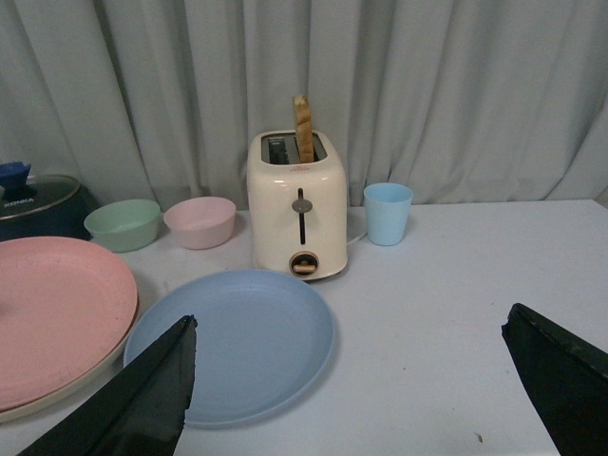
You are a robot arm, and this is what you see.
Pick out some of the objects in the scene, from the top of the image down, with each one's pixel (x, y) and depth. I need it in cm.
- gray curtain: [464, 101], 62.0 cm
- bread slice: [302, 113], 49.7 cm
- light blue cup: [387, 204], 57.7 cm
- dark blue pot: [59, 205], 58.8 cm
- cream toaster: [297, 209], 45.3 cm
- pink bowl: [204, 222], 67.8 cm
- green bowl: [127, 225], 67.6 cm
- pink plate: [67, 304], 49.8 cm
- blue plate: [263, 337], 44.4 cm

